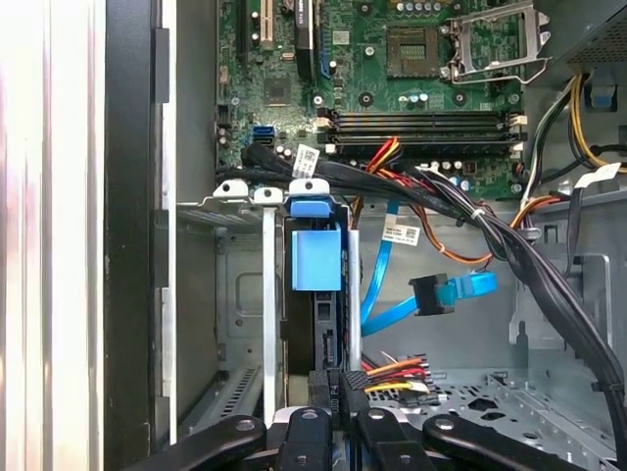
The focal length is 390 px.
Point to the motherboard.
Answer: [392, 59]
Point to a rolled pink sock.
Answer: rolled pink sock not found
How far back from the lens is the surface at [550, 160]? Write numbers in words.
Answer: twelve inches
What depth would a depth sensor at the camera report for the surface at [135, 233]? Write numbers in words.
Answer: six inches
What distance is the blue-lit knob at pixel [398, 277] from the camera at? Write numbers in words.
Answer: not found
